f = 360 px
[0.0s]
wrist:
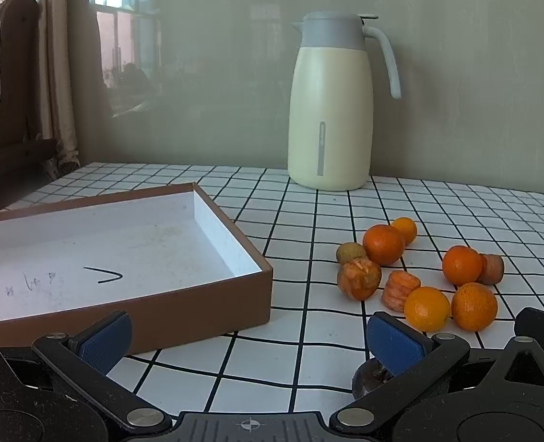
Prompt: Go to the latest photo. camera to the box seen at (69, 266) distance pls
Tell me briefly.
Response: Looks like 31.4 centimeters.

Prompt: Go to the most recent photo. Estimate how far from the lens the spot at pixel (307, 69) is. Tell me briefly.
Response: 49.0 centimeters.

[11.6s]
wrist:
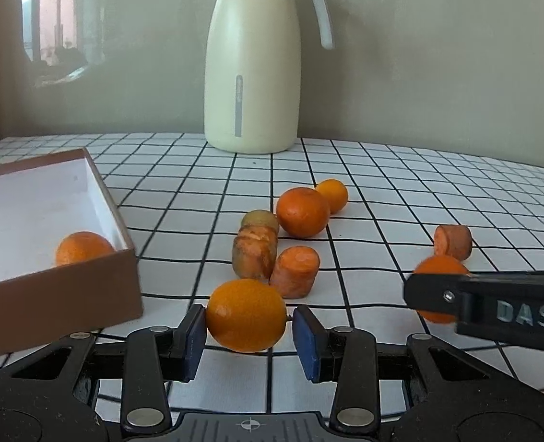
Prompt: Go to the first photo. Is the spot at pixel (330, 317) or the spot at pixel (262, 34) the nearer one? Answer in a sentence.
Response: The spot at pixel (330, 317) is in front.

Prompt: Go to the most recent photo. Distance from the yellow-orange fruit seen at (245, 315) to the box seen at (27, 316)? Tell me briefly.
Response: Looks like 11.5 centimeters.

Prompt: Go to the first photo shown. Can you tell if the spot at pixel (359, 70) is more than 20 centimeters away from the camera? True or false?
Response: true

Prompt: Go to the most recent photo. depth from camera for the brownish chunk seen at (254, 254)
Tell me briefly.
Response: 21.6 centimeters.

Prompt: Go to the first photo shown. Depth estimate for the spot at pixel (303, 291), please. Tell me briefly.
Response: Looks like 30.1 centimeters.

